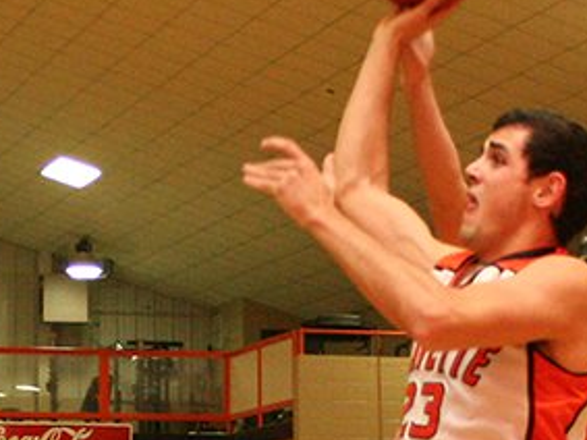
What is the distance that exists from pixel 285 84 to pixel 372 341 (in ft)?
12.4

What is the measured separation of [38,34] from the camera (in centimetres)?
1868

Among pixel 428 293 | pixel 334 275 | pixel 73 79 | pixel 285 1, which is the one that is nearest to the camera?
pixel 428 293

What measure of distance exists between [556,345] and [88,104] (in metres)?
16.8

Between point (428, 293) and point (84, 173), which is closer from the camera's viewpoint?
point (428, 293)

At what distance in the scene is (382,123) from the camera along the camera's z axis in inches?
148

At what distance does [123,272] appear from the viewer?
26315 mm

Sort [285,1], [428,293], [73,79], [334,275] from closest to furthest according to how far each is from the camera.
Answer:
1. [428,293]
2. [285,1]
3. [73,79]
4. [334,275]

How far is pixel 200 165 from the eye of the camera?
21.1m

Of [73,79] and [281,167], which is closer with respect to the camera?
[281,167]

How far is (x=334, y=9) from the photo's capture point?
1596 cm

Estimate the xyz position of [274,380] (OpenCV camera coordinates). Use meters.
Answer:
(-0.19, 1.67, 20.17)

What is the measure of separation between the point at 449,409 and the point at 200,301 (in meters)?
23.2

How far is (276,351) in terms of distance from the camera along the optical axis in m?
20.1

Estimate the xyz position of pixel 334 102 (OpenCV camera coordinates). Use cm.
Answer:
(38, -108, 1797)

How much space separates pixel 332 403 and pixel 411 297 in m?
16.2

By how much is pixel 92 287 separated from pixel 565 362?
22.9m

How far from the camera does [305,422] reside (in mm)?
19473

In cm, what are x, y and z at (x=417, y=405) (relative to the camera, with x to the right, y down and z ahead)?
(24, 36, 372)

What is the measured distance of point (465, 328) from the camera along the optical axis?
11.3 ft

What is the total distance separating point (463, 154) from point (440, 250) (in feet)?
46.2

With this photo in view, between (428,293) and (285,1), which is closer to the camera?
(428,293)

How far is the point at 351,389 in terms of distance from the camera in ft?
64.5
